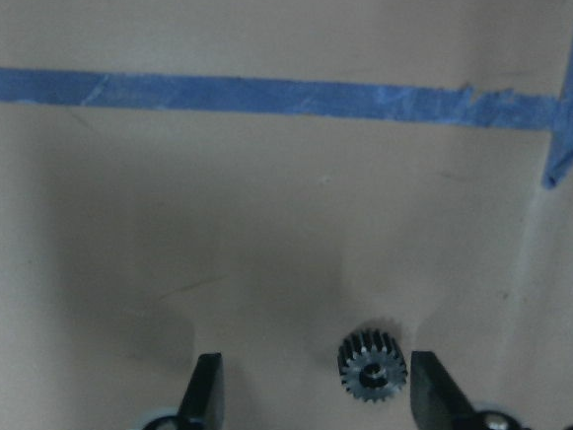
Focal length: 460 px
the depth at the spot at pixel column 63, row 381 (millimetres)?

It's about 165 mm away.

The spot at pixel column 566, row 35 is how far from the camera (millimetres)?

It's about 127 mm away.

Would you say the spot at pixel column 458, row 256 sits under 90 mm away from the camera? Answer yes or no.

no

How far from the camera would you say the spot at pixel column 230, row 275 is (millimetres)?

It's 151 mm away.

How far from the spot at pixel column 444, row 231 is the spot at pixel column 315, row 25 (millimetres)?

Approximately 74 mm.

Camera-to-spot at pixel column 281, row 84 range (millimetres)?

Estimated at 133 mm.

What's the camera depth reading for the spot at pixel column 315, row 25 (millimetres)?

128 mm, roughly.

How far is the spot at pixel column 444, row 231 from where the picture was taken (millimetres)?

I'd say 145 mm.

